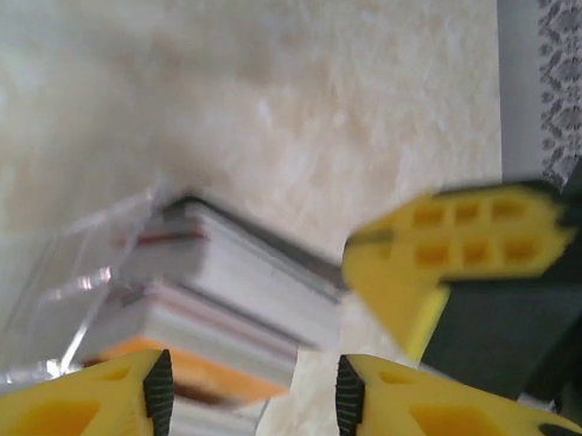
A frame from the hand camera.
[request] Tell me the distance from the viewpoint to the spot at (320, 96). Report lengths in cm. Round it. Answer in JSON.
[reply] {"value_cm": 33}
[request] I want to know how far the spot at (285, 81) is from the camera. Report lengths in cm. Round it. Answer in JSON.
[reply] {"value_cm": 30}
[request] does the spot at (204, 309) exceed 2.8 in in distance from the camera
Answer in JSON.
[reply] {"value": true}
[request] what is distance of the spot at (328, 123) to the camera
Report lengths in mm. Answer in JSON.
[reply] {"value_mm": 336}
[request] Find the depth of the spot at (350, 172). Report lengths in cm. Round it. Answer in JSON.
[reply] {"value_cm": 36}
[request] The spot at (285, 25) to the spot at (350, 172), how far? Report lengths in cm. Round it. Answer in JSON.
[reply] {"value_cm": 12}
